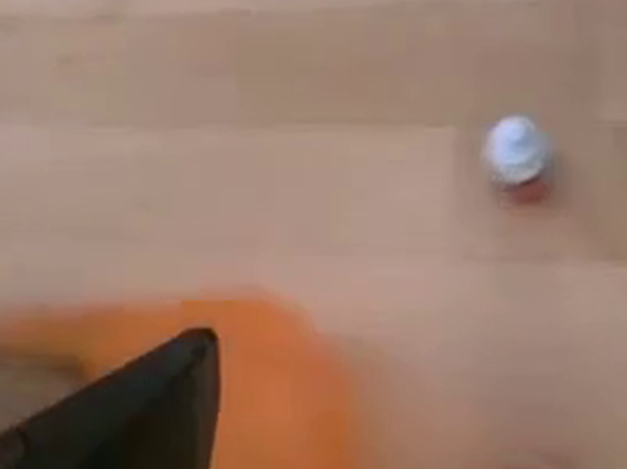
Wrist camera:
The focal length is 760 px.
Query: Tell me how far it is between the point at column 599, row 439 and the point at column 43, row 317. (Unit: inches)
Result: It comes to 8.4 in.
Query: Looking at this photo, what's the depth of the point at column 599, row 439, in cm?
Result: 23.1 cm or so.
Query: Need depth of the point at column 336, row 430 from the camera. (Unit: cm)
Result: It's 25.9 cm away.
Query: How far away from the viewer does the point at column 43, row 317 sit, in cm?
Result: Depth: 30.8 cm.
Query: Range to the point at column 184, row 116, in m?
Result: Maybe 0.312 m.
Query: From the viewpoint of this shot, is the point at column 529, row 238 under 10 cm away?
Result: nope
